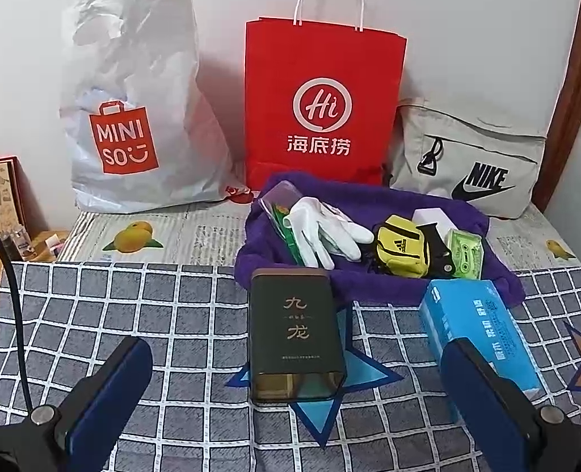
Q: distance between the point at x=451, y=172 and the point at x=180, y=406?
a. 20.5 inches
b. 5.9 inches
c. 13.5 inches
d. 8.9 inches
a
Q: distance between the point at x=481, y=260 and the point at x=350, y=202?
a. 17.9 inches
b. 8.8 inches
b
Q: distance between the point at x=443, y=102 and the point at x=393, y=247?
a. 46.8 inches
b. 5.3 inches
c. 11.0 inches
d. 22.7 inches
c
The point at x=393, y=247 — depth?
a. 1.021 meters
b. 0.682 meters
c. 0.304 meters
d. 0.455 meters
d
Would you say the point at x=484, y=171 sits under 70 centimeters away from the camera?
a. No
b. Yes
b
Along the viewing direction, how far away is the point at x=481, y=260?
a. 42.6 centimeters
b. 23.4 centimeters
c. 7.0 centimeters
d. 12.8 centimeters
a
